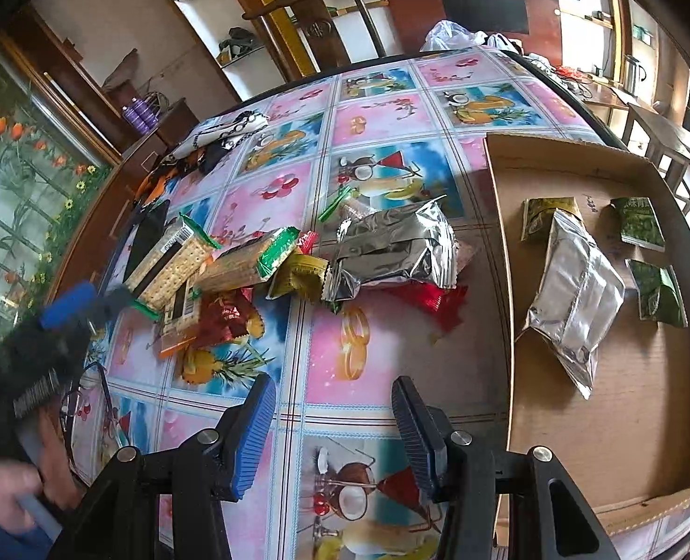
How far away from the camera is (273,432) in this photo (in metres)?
0.18

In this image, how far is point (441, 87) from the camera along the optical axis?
0.35 m

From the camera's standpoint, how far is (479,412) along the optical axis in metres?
0.15

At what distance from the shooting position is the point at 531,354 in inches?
6.04

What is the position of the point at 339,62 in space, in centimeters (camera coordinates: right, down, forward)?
(-0.9, -83.5, 86.9)

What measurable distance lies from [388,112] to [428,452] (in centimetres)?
39.9

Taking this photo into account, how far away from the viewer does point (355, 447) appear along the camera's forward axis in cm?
16.1

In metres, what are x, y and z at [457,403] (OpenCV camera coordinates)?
(0.071, 0.076, 0.158)

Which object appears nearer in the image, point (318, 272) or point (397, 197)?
point (318, 272)

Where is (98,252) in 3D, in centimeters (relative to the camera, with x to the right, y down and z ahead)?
(-104.1, -14.7, 88.7)

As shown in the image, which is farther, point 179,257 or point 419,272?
point 179,257

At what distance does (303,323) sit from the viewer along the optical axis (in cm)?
21.9

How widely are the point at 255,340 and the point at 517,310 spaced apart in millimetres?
202

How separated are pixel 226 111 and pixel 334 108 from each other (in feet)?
1.17

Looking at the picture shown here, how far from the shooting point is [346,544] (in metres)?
0.13

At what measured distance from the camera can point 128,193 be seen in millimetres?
1083

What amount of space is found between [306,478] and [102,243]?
1.31m

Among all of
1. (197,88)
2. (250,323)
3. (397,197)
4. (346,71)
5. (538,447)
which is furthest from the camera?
(197,88)

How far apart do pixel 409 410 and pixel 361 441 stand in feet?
0.30

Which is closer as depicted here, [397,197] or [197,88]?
[397,197]

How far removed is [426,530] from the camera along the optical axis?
120 millimetres

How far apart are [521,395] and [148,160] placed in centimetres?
166.0

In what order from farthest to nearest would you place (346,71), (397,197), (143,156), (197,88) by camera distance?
(197,88) → (143,156) → (346,71) → (397,197)
